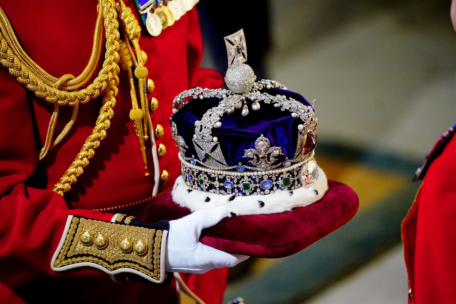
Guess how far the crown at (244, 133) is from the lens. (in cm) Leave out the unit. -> 104.8
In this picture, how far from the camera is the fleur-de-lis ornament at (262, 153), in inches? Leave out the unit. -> 41.3
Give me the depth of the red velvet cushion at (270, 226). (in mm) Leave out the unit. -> 1034
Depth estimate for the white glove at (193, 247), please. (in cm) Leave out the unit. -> 106.2
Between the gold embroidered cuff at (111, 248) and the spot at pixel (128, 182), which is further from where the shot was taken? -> spot at pixel (128, 182)
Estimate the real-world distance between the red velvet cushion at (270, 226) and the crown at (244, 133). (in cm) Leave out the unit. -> 15.5
